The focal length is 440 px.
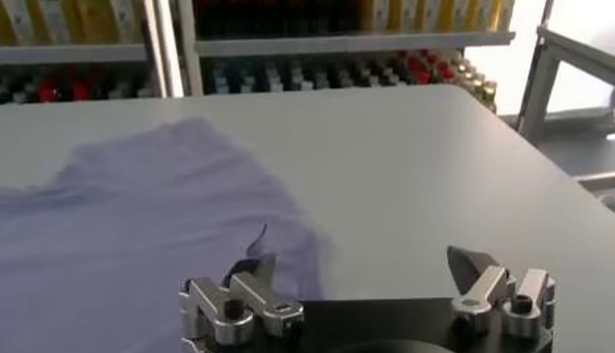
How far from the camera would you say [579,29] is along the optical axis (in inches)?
39.04

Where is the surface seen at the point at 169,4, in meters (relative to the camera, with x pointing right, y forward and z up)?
(-0.298, 0.982, 0.376)

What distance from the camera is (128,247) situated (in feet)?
1.202

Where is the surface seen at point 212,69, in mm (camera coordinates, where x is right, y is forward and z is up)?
(-280, 1336, 320)

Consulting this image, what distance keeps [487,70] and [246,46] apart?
1191 mm

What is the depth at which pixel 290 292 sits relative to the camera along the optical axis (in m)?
0.323

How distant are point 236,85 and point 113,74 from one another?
0.343 metres

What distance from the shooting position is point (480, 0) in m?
1.136

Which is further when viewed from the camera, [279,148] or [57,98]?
[57,98]

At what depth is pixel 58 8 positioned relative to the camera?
1.032 meters

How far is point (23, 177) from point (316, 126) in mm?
310

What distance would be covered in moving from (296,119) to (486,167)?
23.9cm

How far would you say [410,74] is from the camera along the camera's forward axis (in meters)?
1.260

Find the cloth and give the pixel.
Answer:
[85,237]

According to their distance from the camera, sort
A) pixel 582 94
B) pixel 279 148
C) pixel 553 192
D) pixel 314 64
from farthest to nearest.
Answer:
pixel 582 94
pixel 314 64
pixel 279 148
pixel 553 192

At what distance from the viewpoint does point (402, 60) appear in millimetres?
1365

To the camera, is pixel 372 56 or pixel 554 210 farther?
pixel 372 56

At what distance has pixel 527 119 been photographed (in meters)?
1.144
